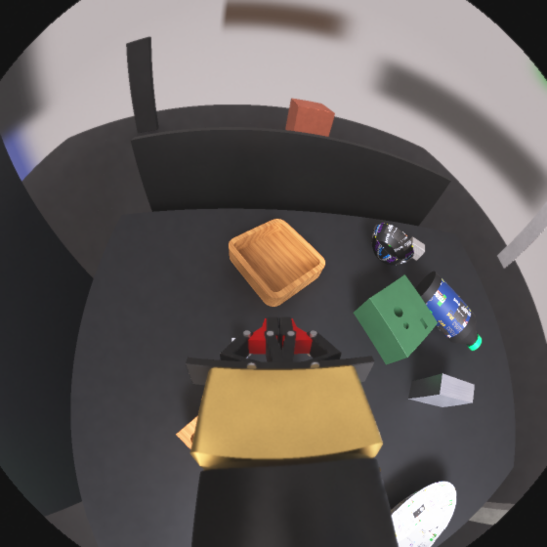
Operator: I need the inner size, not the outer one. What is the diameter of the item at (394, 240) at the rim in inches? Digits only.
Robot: 3.4
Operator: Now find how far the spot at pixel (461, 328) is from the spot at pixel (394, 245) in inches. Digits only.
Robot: 8.2
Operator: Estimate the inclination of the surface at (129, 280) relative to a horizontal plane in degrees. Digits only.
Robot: 0
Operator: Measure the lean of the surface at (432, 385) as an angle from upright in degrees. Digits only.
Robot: 0
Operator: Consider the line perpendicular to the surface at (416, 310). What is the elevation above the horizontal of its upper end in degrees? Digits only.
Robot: 90
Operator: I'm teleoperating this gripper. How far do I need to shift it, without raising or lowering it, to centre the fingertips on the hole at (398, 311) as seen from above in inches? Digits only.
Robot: 6.8
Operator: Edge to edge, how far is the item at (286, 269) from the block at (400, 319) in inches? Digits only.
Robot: 3.0
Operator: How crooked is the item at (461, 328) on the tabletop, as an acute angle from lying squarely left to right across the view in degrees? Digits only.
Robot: 45
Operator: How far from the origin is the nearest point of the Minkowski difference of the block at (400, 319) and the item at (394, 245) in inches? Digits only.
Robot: 1.5
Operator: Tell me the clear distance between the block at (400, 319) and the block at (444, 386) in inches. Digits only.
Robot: 2.0
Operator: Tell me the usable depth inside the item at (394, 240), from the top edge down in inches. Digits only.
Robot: 1.4
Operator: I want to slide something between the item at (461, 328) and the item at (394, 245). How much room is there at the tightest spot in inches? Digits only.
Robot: 1.7
